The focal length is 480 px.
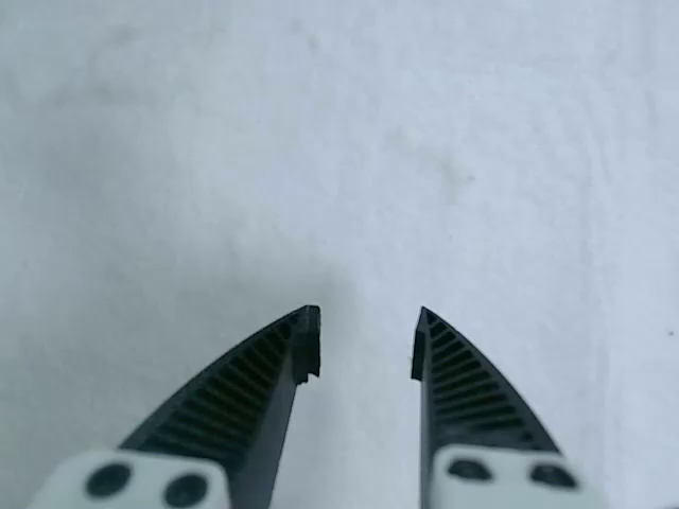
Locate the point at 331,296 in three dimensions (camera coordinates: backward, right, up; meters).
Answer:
(-0.170, -0.006, -0.015)

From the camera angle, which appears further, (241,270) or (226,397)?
(241,270)

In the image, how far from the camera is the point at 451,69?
185 mm

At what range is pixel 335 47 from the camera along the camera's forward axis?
18.7 cm

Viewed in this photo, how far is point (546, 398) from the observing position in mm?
163

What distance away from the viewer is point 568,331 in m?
0.167

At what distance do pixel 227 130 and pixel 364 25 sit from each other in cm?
6.8

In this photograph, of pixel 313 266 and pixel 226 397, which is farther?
pixel 313 266

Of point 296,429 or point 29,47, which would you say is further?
point 29,47

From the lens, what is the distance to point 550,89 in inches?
7.22

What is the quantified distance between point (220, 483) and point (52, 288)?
132 mm

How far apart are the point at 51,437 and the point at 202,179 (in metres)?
0.102

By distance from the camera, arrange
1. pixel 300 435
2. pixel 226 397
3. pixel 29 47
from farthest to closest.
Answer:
pixel 29 47, pixel 300 435, pixel 226 397

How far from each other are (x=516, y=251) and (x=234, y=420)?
120mm

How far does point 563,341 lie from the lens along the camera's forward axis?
0.167 metres

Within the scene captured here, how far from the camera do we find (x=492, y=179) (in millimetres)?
177

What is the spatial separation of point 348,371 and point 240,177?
0.266ft

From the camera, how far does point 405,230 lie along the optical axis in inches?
6.85

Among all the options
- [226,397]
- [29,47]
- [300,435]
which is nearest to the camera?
[226,397]

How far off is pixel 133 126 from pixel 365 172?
3.52 inches

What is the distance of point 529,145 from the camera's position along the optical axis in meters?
0.179

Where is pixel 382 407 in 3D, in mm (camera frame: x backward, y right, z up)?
(-163, 11, -52)

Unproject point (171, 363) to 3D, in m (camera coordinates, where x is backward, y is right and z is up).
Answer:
(-0.166, -0.062, -0.038)
